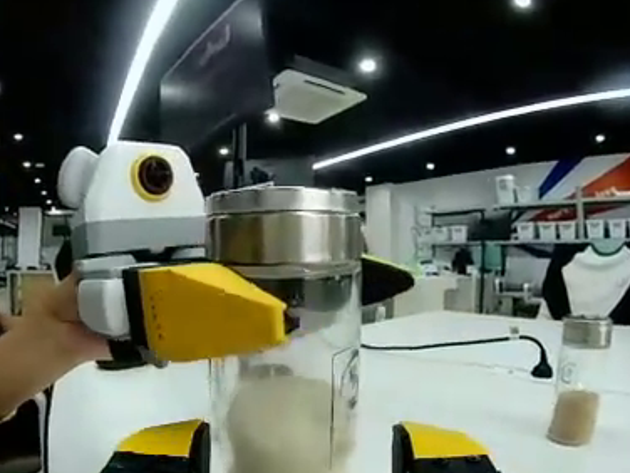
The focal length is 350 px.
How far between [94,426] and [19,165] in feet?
22.536

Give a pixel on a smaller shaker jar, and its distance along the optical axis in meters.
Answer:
(578, 379), 0.238 meters

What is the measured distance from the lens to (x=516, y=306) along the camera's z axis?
4.073 m

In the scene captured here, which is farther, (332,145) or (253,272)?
(332,145)

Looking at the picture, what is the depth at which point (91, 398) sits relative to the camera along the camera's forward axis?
34.2 centimetres

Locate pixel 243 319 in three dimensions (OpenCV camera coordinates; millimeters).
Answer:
(-16, 19, 77)

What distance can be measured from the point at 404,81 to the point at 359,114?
0.951m

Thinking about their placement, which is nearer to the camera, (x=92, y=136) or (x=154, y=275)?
(x=154, y=275)

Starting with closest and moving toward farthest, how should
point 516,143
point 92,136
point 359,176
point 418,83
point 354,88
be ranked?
point 354,88, point 418,83, point 92,136, point 516,143, point 359,176

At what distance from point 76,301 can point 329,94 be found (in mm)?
3382

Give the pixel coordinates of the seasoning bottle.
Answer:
[287, 351]

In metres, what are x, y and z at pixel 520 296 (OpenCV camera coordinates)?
(2.492, 0.667, 3.727)

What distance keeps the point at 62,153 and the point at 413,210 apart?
19.321 ft

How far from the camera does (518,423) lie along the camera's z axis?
298mm

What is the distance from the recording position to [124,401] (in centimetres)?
35.2

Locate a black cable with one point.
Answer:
[464, 346]

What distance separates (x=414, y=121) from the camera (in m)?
4.427

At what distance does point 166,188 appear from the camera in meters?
0.180

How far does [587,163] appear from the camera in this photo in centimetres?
394.2

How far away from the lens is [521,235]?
4.537 m
